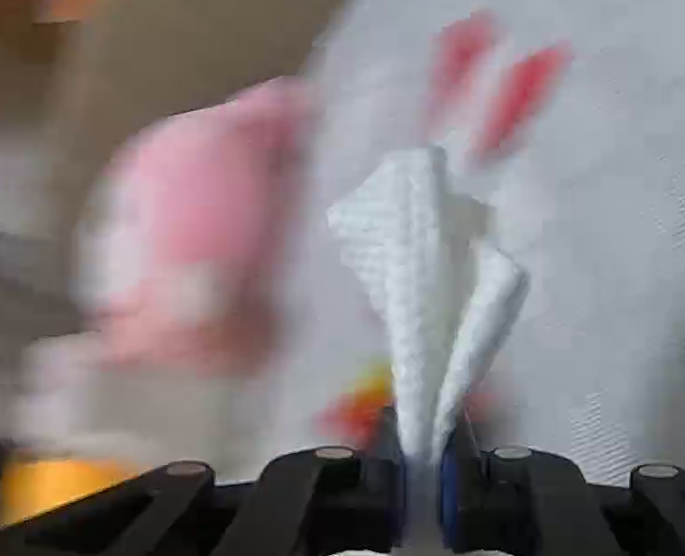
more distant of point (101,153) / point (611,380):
point (101,153)
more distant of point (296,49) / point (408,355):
point (296,49)
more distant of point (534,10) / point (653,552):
point (534,10)
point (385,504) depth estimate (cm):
9
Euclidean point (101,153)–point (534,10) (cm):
82
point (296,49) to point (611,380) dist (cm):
72
